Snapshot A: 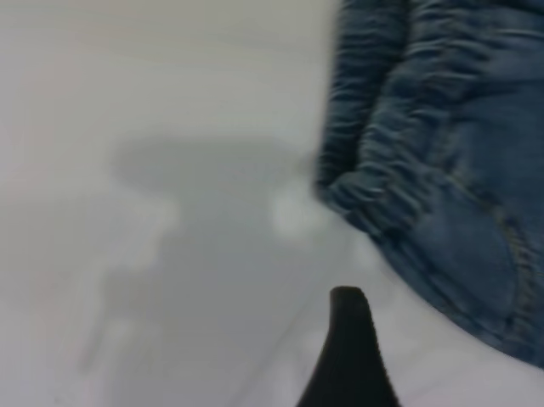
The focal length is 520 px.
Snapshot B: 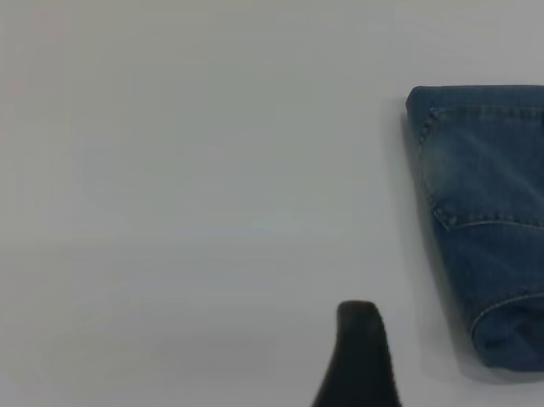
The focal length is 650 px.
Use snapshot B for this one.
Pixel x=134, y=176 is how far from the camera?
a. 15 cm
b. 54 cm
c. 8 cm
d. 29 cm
b
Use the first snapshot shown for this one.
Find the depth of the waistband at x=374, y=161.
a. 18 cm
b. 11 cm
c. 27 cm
c
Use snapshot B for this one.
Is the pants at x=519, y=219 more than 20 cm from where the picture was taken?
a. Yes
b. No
a
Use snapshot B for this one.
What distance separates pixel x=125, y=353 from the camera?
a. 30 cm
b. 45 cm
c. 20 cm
b
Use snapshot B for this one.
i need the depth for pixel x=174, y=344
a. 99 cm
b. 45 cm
b
